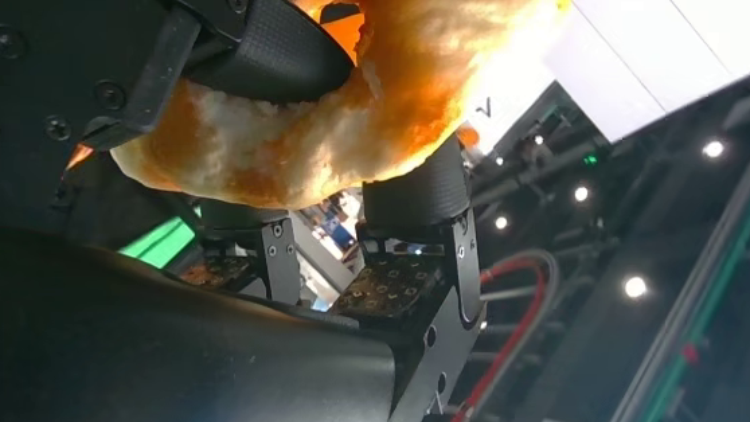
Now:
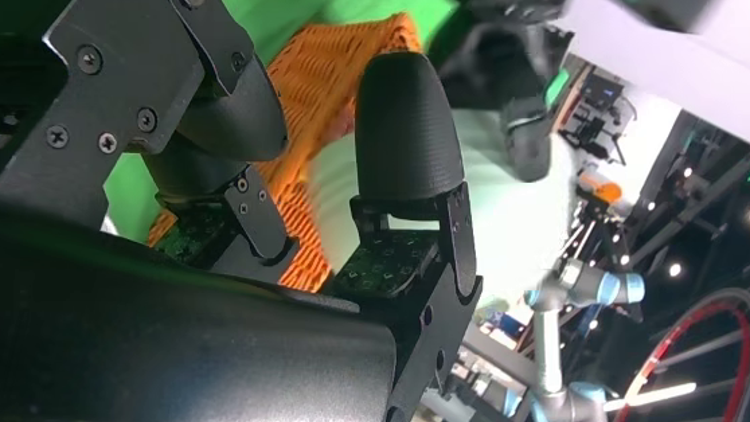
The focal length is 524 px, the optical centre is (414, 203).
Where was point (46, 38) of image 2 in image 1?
moved
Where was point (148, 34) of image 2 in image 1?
on the gripper
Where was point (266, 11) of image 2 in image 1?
out of view
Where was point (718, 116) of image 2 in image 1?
[582, 96]
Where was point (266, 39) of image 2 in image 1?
out of view
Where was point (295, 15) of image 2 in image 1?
out of view
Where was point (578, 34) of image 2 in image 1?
out of view
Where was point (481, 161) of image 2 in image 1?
hidden
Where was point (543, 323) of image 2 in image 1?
hidden
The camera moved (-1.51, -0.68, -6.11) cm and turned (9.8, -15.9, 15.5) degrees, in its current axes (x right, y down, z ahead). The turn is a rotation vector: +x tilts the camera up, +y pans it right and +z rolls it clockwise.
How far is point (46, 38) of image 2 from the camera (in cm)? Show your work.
In image 1: it moved, so can't triangulate
Depth by eye ~ 5.5 cm
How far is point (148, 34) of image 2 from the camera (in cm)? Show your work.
In image 1: it moves with the camera, so can't triangulate
Depth by eye ~ 6.7 cm
